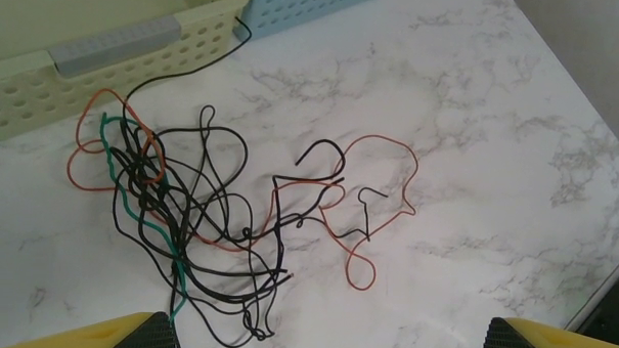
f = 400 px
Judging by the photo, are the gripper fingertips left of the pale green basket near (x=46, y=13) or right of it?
right

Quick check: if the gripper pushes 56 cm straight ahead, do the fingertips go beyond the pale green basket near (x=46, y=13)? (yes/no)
yes

